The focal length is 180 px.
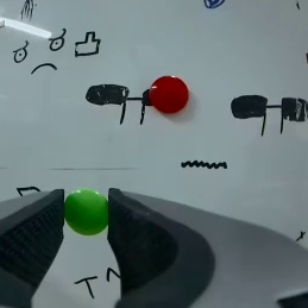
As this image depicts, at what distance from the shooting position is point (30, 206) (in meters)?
0.076

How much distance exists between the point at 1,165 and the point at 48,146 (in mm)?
61

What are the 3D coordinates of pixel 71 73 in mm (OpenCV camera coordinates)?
(-70, -70, 136)

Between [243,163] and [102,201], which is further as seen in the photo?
[243,163]

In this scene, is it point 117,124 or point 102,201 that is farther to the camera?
point 117,124

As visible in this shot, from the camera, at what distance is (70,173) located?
14.4 cm

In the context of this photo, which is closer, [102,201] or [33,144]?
[102,201]

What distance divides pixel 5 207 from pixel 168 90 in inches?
5.00

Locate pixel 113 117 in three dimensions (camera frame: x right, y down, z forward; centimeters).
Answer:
(-3.2, -2.9, 14.2)

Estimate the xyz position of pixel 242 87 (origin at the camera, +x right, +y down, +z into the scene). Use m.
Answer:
(0.075, -0.049, 0.144)

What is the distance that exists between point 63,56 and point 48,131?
0.241ft

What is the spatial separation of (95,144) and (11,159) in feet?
0.295

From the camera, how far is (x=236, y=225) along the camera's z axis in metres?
0.076

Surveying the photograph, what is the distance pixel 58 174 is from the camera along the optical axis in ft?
0.473

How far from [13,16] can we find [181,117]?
0.222m

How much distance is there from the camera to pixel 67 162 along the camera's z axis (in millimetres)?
143

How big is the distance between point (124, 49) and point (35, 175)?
0.142 metres

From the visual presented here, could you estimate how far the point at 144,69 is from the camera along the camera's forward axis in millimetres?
139

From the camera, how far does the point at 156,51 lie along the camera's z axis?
138 millimetres

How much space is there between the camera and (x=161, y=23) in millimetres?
136

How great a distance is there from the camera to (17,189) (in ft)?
0.471
